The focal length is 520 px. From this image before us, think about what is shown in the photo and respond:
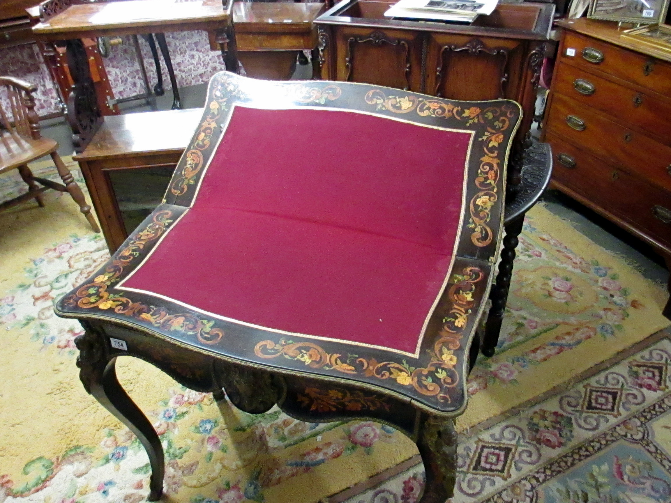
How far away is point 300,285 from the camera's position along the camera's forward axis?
45.3 inches

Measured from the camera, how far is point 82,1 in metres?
2.51

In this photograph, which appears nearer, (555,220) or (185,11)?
(185,11)

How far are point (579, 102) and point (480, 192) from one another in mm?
1411

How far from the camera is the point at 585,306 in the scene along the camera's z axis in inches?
83.5

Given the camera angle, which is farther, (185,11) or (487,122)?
(185,11)

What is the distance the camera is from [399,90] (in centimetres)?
143

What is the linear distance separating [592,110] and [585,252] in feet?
2.09

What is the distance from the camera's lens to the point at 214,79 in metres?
1.55

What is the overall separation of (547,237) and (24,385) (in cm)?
230

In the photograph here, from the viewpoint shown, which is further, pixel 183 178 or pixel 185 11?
pixel 185 11

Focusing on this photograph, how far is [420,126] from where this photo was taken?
136 cm

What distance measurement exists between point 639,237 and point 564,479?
1195 mm

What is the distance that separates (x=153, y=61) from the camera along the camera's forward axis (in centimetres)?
434

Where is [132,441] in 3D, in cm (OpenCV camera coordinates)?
(-66, 62, 169)

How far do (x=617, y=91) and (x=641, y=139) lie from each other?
8.6 inches

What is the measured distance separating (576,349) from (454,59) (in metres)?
1.14

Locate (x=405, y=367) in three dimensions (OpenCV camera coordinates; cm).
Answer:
(13, 21, 96)

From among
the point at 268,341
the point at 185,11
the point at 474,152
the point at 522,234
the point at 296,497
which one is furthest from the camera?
the point at 522,234

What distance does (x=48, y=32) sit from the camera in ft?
6.32

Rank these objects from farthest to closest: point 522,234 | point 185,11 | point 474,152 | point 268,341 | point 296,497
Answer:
point 522,234 → point 185,11 → point 296,497 → point 474,152 → point 268,341

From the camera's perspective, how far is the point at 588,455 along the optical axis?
1600 millimetres

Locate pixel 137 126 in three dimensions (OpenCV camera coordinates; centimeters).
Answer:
(-89, -57, 235)
